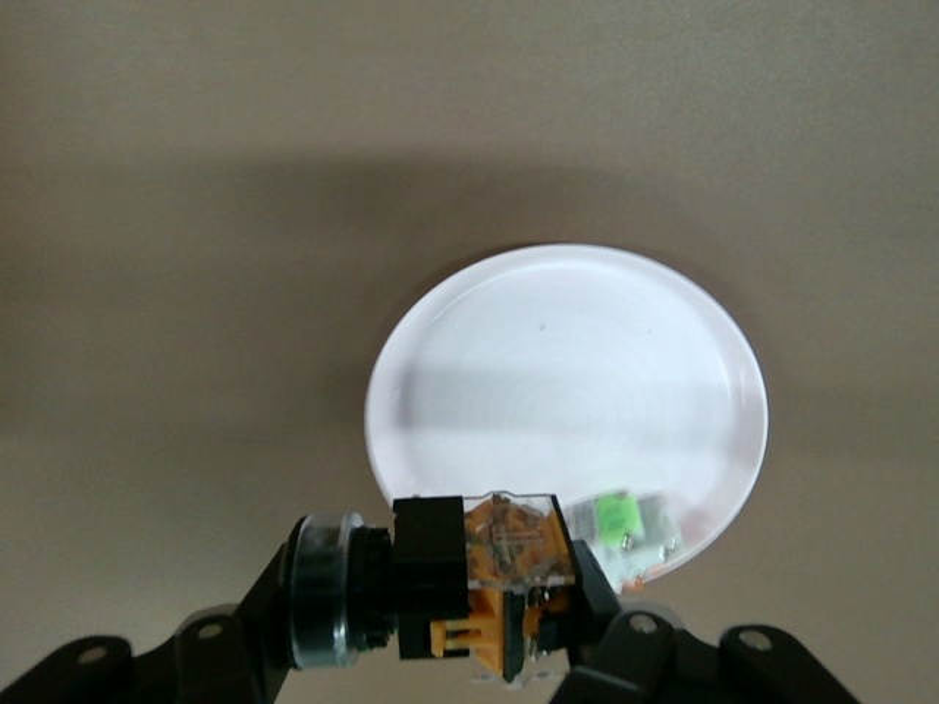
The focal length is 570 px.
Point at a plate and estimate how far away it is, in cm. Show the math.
Pixel: (578, 373)
Edge pixels: (387, 342), (763, 451)
Size in pixels = sqrt((763 - 387)^2 + (451 - 342)^2) = 391 px
Real size: about 17.7 cm
Depth = focal length * real size / size in pixels = 570 * 17.7 / 391 = 25.8 cm
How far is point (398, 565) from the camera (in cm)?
12.4
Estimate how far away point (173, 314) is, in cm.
28.4
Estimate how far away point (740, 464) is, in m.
0.266
